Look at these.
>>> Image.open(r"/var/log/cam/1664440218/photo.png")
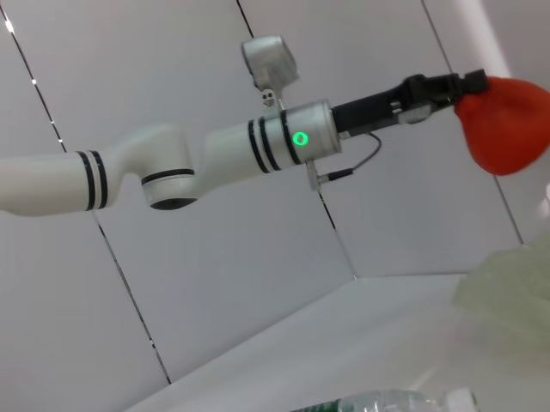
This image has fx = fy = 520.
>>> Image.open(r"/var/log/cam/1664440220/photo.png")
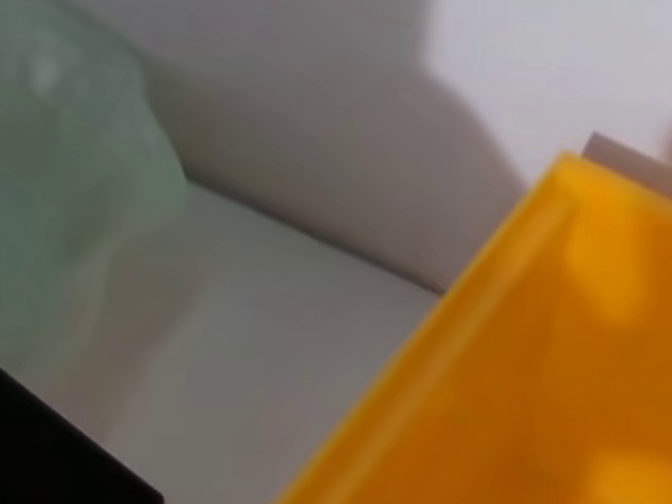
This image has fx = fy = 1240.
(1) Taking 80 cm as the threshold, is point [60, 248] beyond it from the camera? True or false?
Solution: false
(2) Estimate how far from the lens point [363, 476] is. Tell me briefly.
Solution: 26.7 cm.
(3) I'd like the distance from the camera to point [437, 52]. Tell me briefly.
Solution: Its depth is about 39.0 cm.
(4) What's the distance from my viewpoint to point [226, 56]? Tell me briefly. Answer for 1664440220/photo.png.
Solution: The depth is 44.2 cm.
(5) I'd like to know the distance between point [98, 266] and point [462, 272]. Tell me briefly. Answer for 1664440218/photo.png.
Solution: The distance is about 57.9 cm.
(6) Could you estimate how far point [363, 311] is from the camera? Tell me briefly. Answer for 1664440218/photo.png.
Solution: The depth is 81.7 cm.
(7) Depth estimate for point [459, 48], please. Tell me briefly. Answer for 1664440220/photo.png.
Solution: That's 38.4 cm.
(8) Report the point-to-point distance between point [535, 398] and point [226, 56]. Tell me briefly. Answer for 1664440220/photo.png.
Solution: They're about 16.3 cm apart.
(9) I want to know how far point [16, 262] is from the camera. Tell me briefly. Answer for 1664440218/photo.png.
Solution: Roughly 81.3 cm.
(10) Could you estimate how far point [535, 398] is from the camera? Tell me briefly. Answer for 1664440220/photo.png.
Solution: 39.0 cm, roughly.
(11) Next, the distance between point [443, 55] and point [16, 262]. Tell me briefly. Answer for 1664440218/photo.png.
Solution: Around 69.2 cm, point to point.
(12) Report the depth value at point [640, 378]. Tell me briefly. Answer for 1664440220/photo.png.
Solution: Maybe 36.3 cm.
